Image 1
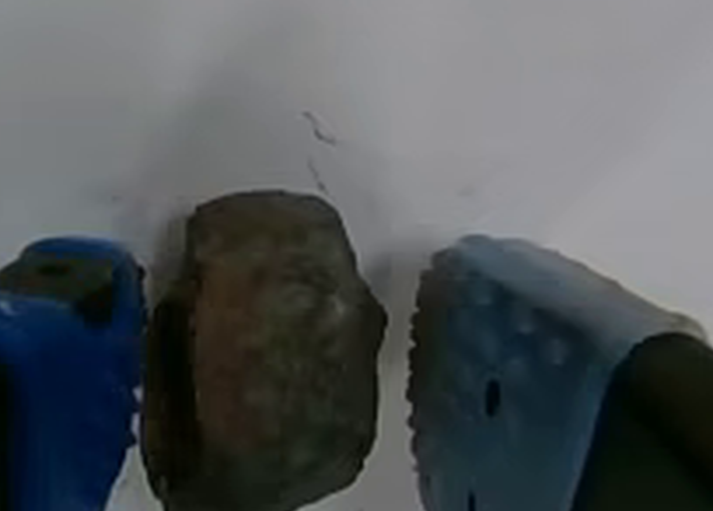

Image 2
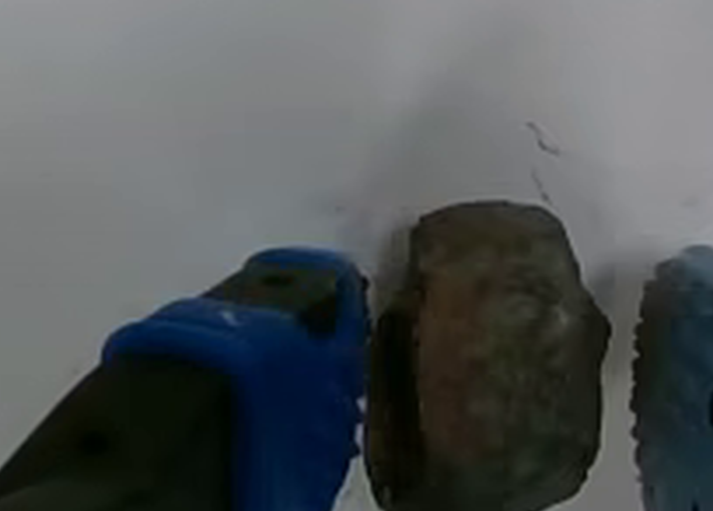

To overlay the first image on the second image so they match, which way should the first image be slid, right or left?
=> right
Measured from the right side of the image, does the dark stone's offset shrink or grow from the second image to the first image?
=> grow
